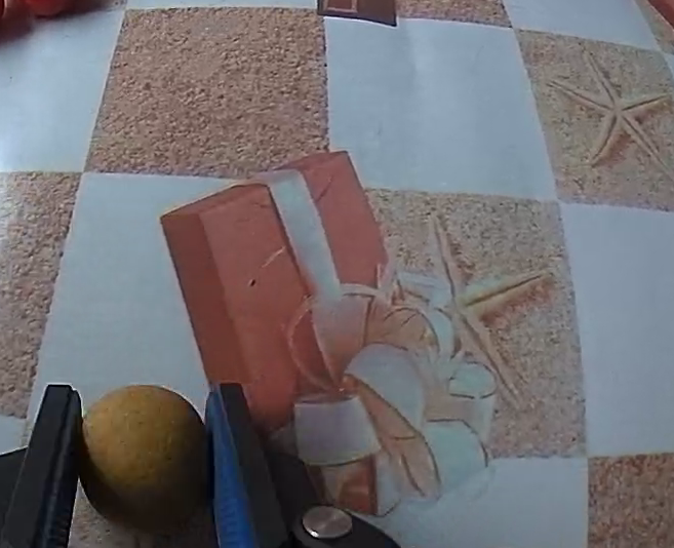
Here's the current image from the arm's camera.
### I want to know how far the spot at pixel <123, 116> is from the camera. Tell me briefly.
Looks like 162 mm.

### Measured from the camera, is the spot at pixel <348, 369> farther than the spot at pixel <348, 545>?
yes

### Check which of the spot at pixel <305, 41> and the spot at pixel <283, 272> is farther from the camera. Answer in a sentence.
The spot at pixel <305, 41> is more distant.

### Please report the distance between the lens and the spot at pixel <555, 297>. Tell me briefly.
Approximately 152 mm.

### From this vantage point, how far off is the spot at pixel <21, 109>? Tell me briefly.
Depth: 161 mm.

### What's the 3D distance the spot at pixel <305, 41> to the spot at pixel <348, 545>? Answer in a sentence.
I get 147 mm.

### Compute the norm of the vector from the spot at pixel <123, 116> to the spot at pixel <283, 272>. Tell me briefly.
Best guess: 64 mm.

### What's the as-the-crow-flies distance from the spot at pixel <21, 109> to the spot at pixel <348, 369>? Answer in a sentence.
I'd say 118 mm.

